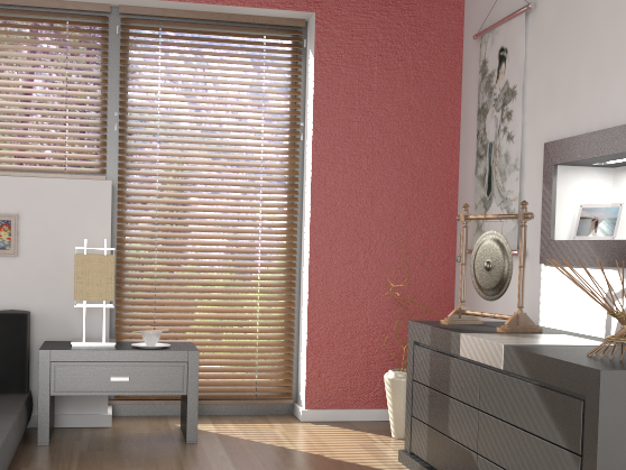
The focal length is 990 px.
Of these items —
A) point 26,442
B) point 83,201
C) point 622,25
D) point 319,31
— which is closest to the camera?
point 622,25

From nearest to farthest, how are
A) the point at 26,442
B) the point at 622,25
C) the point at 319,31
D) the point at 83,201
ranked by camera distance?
the point at 622,25 < the point at 26,442 < the point at 83,201 < the point at 319,31

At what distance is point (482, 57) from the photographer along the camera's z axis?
4.97 metres

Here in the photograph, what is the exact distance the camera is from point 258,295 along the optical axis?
17.3ft

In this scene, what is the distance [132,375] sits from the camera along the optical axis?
14.5ft

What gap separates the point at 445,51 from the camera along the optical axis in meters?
5.29

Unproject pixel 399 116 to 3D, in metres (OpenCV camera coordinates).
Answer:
(0.45, -0.62, 5.24)

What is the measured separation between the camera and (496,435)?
320 cm

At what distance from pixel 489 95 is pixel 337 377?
162 cm

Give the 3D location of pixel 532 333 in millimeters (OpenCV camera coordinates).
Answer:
(811, 365, 3655)

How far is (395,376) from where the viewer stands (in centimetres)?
467

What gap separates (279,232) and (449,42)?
4.40 feet

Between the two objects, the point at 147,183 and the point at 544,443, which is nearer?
the point at 544,443

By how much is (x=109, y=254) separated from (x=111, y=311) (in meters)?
0.43

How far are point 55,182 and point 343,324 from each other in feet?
5.28

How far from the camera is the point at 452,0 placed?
5303 mm

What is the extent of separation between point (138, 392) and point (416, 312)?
1594mm

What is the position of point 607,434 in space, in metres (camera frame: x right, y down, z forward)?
(0.76, 0.52, 2.53)

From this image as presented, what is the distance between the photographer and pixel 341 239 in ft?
17.0

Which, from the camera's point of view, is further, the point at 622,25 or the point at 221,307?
the point at 221,307

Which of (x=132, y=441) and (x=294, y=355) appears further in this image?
(x=294, y=355)

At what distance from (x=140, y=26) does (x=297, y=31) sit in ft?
2.67

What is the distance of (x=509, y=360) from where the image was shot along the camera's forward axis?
123 inches
